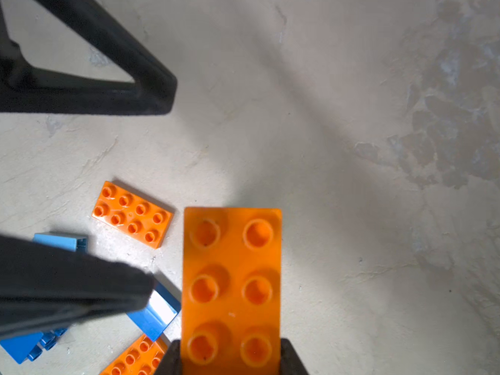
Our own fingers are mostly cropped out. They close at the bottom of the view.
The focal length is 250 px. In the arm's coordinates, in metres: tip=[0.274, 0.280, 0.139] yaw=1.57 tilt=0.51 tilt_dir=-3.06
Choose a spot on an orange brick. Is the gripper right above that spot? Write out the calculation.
Orange brick: pixel (231, 238)
Where the gripper would land: (230, 358)
Error right in the picture ≈ 0.001 m
Error up in the picture ≈ 0.042 m
Picture right, in the arm's axes = (cos(yaw), sin(yaw)) = (cos(1.57), sin(1.57)) = (0.001, 1.000)
Picture up, in the arm's axes = (-sin(yaw), cos(yaw)) = (-1.000, 0.001)
Move = error right × picture right + error up × picture up = 0.001 × (0.001, 1.000) + 0.042 × (-1.000, 0.001) = (-0.042, 0.001) m
Goal = tip + move = (0.274, 0.280) + (-0.042, 0.001) = (0.232, 0.281) m
Length of the move = √((-0.042)² + 0.001²) = 0.042 m
Lined up (within 0.02 m)? 0.042 ≥ 0.02, so no
